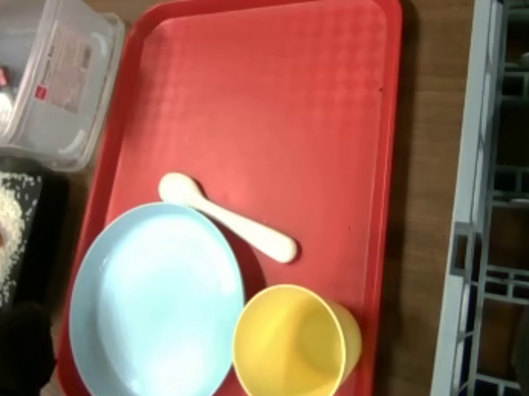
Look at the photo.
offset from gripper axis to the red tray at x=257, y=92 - left by 1.0 in, then down by 3.1 in
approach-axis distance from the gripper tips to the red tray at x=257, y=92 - 14.8 in
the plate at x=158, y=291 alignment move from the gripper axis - left by 4.5 in, then down by 9.3 in
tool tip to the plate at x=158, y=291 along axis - 11.1 in
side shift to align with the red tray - left by 1.0 in
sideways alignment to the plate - left by 4.5 in
